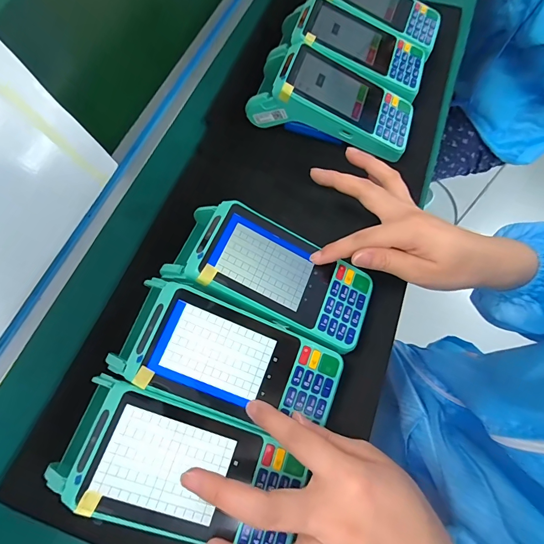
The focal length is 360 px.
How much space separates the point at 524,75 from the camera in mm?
636

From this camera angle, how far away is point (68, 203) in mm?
362

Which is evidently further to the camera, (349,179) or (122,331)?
(122,331)

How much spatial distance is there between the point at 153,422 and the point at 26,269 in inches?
8.45

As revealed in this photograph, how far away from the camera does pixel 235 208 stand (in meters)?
0.29

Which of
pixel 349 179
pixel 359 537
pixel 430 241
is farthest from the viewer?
pixel 349 179

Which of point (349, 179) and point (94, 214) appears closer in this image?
point (349, 179)

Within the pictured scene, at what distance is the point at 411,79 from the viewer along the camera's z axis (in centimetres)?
39.5

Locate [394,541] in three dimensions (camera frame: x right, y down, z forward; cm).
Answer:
(6.9, 15.0, 20.2)

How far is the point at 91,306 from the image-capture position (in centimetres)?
35.3

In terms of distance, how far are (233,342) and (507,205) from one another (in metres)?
2.09

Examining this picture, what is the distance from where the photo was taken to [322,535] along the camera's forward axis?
0.641ft

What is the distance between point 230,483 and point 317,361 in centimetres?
10.8

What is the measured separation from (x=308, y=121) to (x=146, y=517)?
358 millimetres

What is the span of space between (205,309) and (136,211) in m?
0.17

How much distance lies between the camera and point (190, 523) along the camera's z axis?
0.23 m

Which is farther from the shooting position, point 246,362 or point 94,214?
point 94,214

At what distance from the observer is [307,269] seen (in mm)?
299

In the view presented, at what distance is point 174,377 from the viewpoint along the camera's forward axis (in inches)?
9.76

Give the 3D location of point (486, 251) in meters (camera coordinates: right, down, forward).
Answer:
(0.164, -0.016, 0.277)

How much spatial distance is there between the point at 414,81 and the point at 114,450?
442mm

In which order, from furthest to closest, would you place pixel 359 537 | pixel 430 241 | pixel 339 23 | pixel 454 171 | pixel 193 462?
1. pixel 454 171
2. pixel 339 23
3. pixel 430 241
4. pixel 193 462
5. pixel 359 537

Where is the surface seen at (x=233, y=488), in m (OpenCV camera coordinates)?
(-0.021, 0.116, 0.193)
